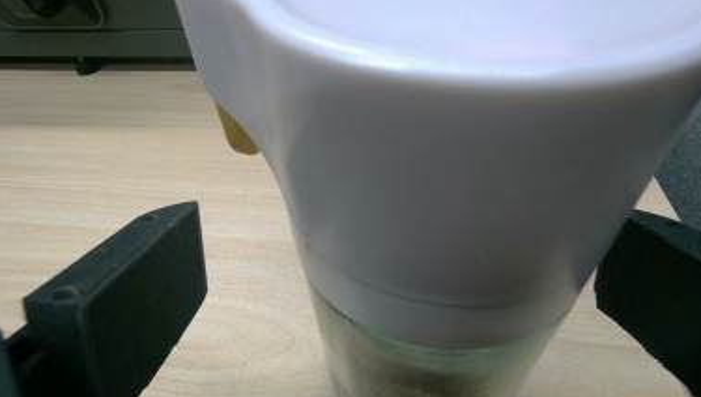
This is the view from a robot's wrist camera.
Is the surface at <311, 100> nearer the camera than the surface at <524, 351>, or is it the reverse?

surface at <311, 100>

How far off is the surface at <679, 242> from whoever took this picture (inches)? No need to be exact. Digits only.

3

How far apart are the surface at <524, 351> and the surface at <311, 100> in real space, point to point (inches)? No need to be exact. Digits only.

3

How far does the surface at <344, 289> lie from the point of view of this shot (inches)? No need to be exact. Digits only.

3

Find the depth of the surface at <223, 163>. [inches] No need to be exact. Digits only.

11

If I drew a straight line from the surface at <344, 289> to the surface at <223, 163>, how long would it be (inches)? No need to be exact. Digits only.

9

